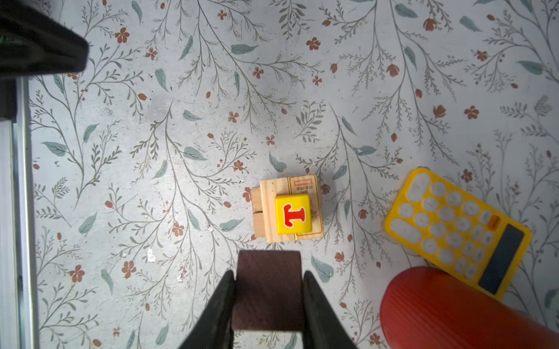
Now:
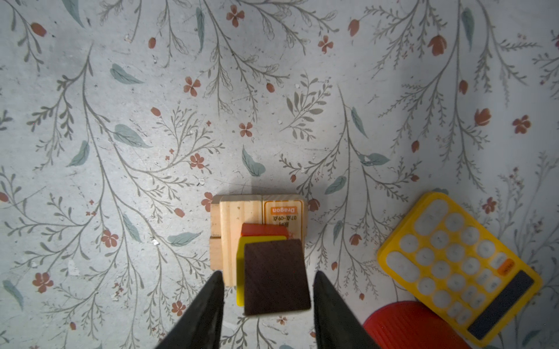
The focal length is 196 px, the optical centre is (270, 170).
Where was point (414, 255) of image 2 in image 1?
[413, 219]
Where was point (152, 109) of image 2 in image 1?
[208, 134]
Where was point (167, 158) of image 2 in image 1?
[218, 165]
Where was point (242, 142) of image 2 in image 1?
[268, 148]
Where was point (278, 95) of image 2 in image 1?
[290, 115]
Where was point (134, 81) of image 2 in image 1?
[197, 118]
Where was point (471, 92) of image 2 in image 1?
[426, 95]
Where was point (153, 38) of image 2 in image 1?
[208, 92]
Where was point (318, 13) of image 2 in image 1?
[309, 63]
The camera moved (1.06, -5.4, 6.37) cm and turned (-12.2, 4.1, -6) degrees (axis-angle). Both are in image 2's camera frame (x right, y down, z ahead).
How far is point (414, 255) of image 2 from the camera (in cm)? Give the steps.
Match in image 1: (413, 219)
Lens distortion: small
Without the rotation = (413, 219) rotated by (12.2, -4.1, 6) degrees = (385, 188)
Shift in y = 188 - 255 = -67 px
Pixels from centre = 188 - 170 = 18 px
Depth = (focal length × move down - pixels from centre × move ahead) / shift = (196 × (-5.4) - 18 × 6.37) / (-67) = (-1058.4 - 114.66) / (-67) = -1173.06 / (-67) = 17.5 cm
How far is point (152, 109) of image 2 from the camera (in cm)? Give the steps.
Match in image 1: (208, 134)
Lens distortion: small
Without the rotation = (208, 134) rotated by (12.2, -4.1, 6) degrees = (194, 79)
Shift in x = 194 - 152 = 42 px
Pixels from centre = 194 - 270 = -76 px
Depth = (focal length × move right - pixels from centre × move ahead) / shift = (196 × 1.06 - (-76) × 6.37) / 42 = (207.76 - (-484.12)) / 42 = 691.88 / 42 = 16.5 cm
